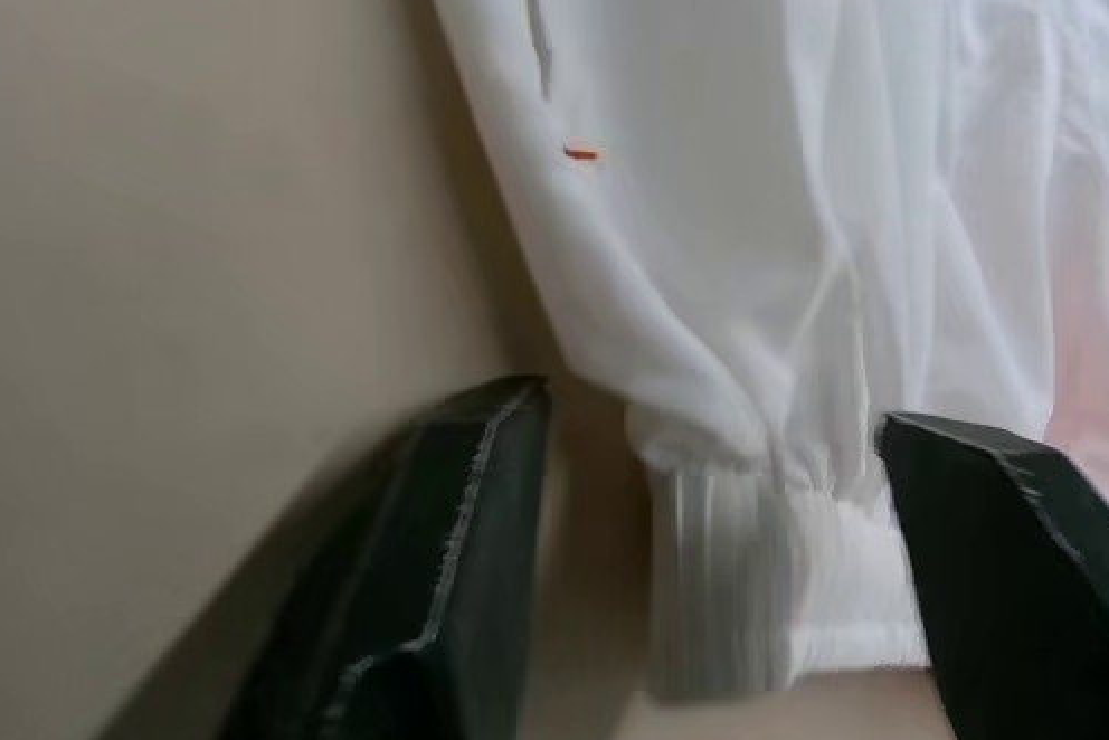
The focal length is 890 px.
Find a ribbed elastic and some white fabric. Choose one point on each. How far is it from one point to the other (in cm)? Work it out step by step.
Ribbed elastic: pixel (781, 582), depth ≈ 10.7 cm
White fabric: pixel (810, 10), depth ≈ 11.7 cm
Gap in the image plane ≈ 7.4 cm
Depth gap = 11.7 − 10.7 = 1.0 cm
Straight-line distance = √(gap in the image plane² + depth gap²) = √(7.4² + 1.0²) = 7.5 cm
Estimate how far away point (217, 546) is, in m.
0.075
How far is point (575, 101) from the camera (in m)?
0.100
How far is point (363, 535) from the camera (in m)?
0.066
